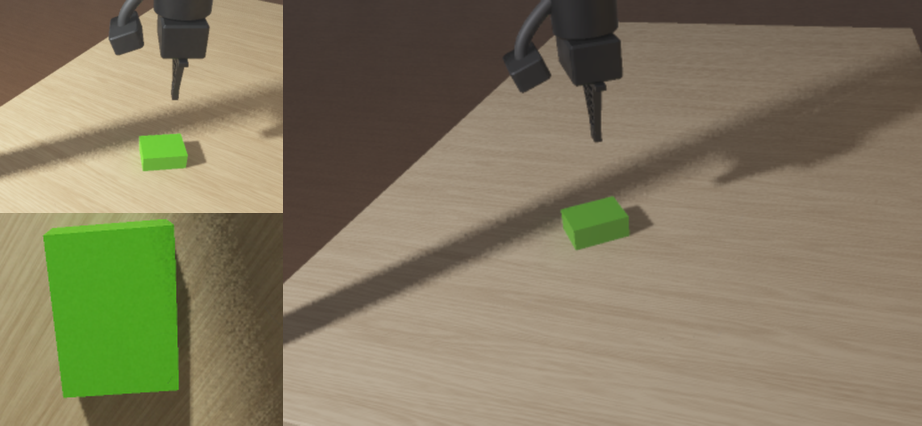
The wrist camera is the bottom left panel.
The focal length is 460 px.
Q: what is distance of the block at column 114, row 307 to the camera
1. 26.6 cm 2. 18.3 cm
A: 2
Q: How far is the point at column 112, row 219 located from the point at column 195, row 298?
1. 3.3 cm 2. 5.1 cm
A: 2
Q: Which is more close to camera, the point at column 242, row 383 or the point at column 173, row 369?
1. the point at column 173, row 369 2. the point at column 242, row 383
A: 1
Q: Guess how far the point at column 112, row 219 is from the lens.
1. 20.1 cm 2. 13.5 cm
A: 1
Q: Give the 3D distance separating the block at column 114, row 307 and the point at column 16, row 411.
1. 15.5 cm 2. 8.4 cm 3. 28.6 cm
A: 2
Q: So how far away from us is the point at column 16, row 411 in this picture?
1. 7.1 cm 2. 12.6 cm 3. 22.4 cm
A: 3
